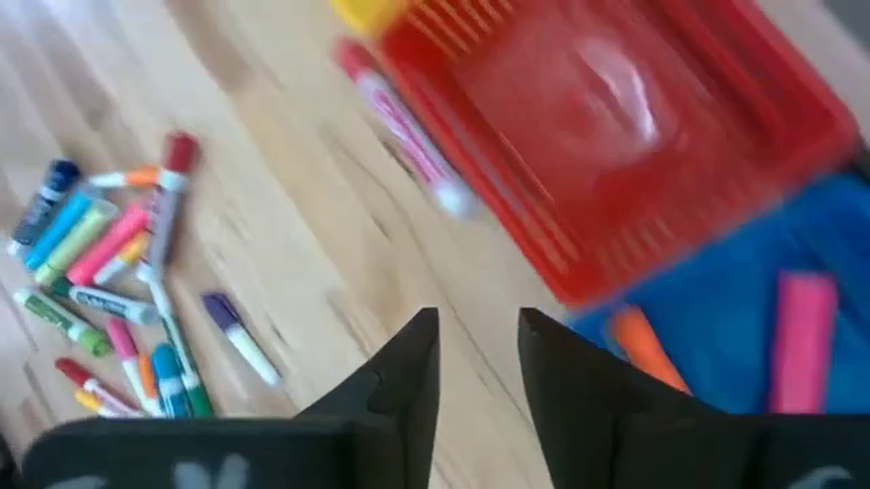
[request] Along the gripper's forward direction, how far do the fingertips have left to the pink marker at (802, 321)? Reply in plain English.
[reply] The forward offset of the pink marker at (802, 321) from the gripper's fingertips along the gripper's pointing direction is 6.4 centimetres.
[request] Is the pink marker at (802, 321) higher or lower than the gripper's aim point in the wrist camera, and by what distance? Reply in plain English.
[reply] Seen from the wrist camera, the pink marker at (802, 321) sits off the gripper axis vertically, at 3.7 centimetres down.
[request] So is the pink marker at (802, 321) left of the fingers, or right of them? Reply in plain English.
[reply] Relative to the gripper, the pink marker at (802, 321) is on the right.
